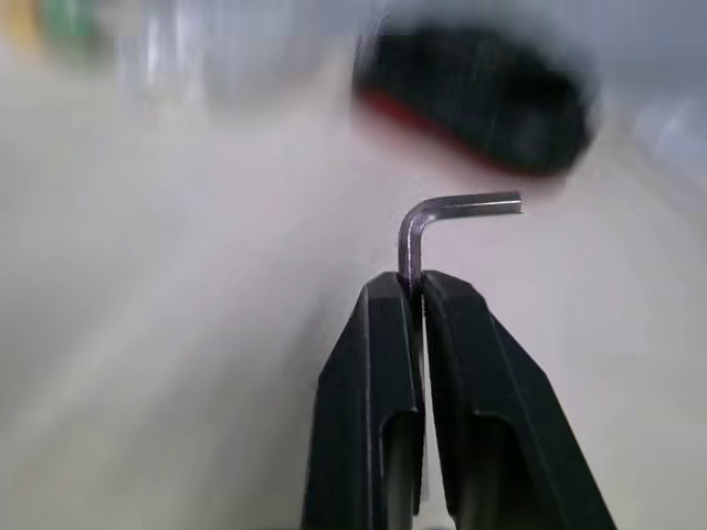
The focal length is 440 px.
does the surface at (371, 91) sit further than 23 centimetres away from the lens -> yes
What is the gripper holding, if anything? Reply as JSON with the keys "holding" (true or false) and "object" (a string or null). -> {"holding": true, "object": "hex key"}
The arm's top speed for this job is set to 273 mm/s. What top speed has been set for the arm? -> 273 mm/s
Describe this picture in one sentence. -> A black two-fingered gripper grips a bent metal hex key above a pale surface, with a few blurry objects in the background.
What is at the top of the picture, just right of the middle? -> A blurry black object with a red edge
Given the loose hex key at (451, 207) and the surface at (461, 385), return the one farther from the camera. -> The loose hex key at (451, 207) is deeper.
